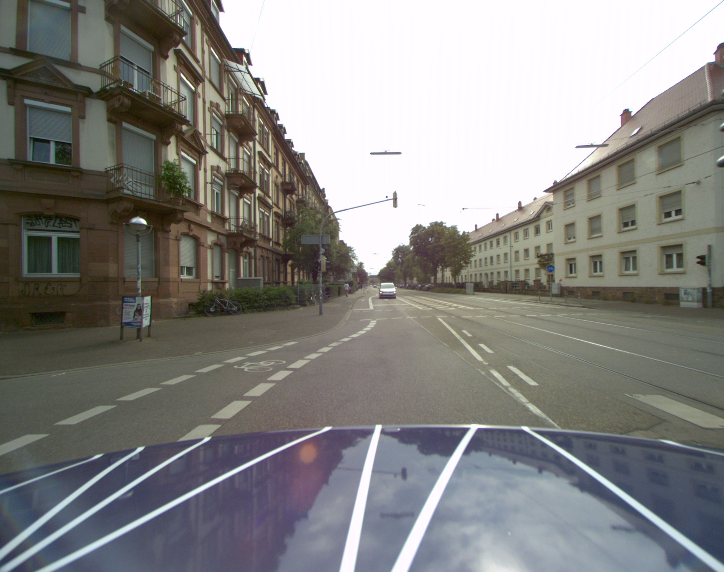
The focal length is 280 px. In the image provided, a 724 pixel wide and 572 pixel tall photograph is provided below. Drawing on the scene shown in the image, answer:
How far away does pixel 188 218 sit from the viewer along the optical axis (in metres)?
13.6

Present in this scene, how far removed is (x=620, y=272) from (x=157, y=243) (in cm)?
2706

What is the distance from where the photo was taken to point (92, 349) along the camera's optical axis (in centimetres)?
796

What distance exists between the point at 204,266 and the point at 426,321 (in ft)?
37.8

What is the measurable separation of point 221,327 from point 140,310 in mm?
3328

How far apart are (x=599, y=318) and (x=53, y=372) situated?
17470 millimetres

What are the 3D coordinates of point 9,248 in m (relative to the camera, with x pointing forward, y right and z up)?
(9.70, -11.09, 1.19)

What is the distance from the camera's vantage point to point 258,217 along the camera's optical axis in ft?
73.2

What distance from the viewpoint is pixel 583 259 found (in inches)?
871

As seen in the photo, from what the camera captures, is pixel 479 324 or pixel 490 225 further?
pixel 490 225

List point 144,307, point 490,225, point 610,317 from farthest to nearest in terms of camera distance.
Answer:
point 490,225, point 610,317, point 144,307

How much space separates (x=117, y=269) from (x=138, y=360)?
5.62 m

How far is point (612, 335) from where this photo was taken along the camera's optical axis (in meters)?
8.16

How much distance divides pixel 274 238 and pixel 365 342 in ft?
67.3

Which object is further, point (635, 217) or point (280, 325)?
point (635, 217)

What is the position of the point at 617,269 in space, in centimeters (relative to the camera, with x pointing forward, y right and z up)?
(1896, 1802, 118)

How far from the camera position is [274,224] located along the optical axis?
87.8ft

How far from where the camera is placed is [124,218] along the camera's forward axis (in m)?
10.6

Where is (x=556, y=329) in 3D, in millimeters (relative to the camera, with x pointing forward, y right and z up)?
(9357, 6664, -1492)

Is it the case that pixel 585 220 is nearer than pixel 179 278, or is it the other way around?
pixel 179 278

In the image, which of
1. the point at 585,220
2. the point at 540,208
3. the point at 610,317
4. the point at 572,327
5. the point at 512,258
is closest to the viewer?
the point at 572,327

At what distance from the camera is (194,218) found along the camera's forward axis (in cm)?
1415

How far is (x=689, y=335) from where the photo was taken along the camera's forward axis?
25.1 ft
